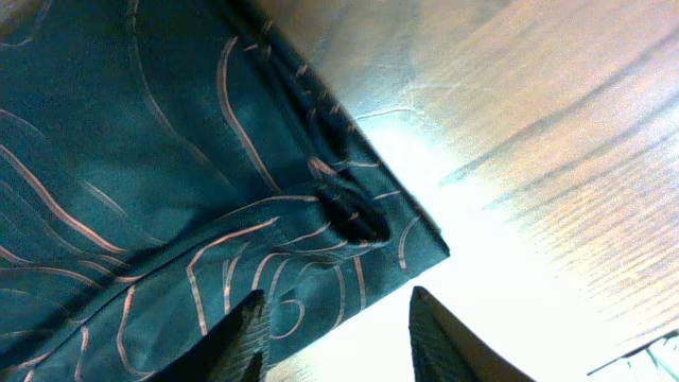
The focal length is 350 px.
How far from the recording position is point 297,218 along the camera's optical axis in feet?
0.446

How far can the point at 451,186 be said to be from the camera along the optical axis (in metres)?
0.142

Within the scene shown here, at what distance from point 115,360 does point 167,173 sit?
0.360 feet

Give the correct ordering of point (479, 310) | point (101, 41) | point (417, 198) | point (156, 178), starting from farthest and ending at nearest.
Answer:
point (479, 310) → point (417, 198) → point (156, 178) → point (101, 41)

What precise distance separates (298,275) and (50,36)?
117 millimetres

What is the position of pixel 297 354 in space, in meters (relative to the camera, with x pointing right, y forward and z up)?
(-0.021, 0.183, -0.088)

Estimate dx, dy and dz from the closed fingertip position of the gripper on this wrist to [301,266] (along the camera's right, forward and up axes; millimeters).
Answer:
(-15, 56, 1)

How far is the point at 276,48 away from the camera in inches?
4.10

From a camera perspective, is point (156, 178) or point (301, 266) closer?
point (156, 178)

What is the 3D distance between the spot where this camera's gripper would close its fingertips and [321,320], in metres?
0.084

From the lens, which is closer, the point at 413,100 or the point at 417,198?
the point at 413,100

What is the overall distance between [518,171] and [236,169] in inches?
4.47

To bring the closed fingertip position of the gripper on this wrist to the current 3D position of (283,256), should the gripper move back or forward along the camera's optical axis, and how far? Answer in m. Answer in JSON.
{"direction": "forward", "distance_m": 0.051}

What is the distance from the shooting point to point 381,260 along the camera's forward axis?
0.157m

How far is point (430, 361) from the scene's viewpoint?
0.072 metres

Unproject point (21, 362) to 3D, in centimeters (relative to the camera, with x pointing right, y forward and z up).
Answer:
(-14.1, 15.4, -7.8)

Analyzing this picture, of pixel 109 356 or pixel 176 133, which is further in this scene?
pixel 109 356

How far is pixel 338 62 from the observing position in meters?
0.109

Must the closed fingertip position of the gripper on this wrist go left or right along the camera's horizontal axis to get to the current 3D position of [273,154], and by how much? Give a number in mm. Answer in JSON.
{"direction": "left", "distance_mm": 22}

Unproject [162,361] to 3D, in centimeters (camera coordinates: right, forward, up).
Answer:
(-8.6, 16.9, -8.5)

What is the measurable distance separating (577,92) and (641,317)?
0.596 ft

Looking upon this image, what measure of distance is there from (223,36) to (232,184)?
0.050 metres

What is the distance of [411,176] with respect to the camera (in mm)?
136

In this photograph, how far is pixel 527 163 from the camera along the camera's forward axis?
5.58 inches

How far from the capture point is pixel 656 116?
0.456 ft

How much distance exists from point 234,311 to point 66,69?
0.279ft

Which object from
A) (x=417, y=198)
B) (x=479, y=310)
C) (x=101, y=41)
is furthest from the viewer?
(x=479, y=310)
